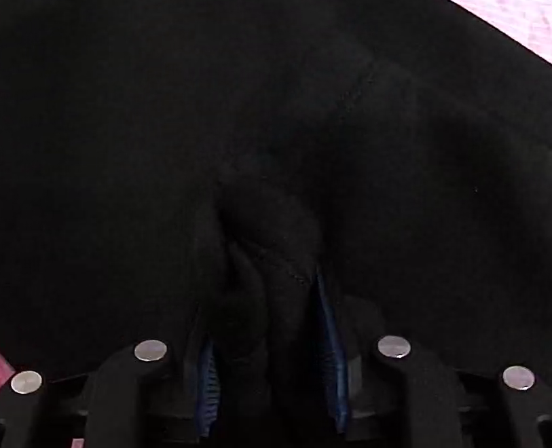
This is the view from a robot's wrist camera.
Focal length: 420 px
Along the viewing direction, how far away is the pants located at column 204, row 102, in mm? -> 164 mm.
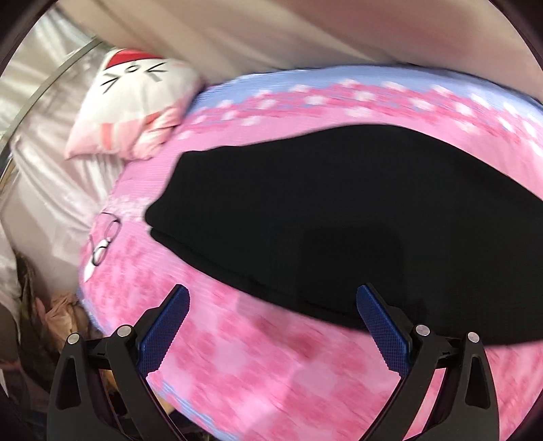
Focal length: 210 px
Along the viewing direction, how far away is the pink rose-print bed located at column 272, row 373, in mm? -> 169 mm.
